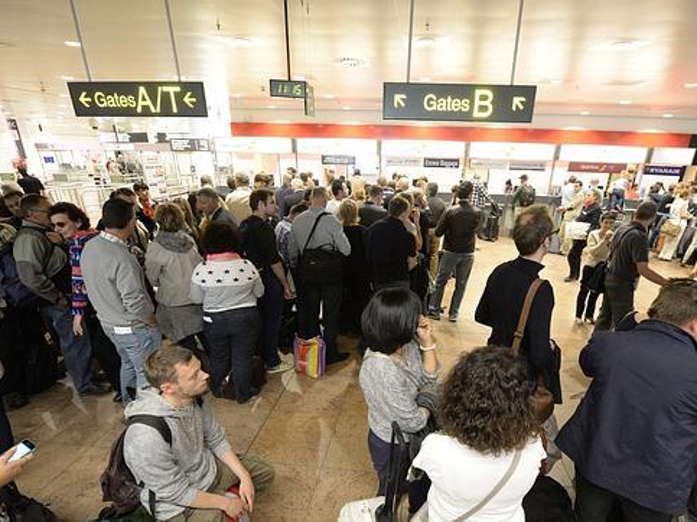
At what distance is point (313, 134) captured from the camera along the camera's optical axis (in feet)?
44.7

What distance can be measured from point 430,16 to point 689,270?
7.65m

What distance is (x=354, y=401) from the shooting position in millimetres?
3261

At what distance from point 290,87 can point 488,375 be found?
16.3ft

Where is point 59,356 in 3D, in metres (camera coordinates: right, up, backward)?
(-2.97, -1.00, -4.19)

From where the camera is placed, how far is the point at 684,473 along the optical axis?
1.33m

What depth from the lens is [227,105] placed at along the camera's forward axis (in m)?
13.0

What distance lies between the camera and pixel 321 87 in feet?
31.6

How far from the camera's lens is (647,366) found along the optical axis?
128cm

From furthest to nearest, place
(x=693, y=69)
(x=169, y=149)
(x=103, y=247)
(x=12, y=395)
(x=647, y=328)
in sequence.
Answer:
(x=169, y=149) > (x=693, y=69) > (x=12, y=395) > (x=103, y=247) > (x=647, y=328)

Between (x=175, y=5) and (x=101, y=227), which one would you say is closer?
(x=101, y=227)

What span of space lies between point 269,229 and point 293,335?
1.38 metres

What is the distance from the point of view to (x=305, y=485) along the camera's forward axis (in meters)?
2.48

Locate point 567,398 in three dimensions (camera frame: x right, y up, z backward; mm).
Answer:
(2061, -1288, -3185)

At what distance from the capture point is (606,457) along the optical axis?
1.45 m

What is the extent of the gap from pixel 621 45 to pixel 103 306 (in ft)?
22.1

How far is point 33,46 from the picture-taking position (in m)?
6.64

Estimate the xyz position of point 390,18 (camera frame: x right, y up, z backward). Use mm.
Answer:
(535, 2940, -4373)

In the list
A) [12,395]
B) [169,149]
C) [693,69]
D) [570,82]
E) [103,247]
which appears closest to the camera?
[103,247]

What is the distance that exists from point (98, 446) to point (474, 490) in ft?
9.64

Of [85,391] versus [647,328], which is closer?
[647,328]

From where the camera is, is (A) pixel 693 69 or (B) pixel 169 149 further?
(B) pixel 169 149

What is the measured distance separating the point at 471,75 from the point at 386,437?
7.74 m
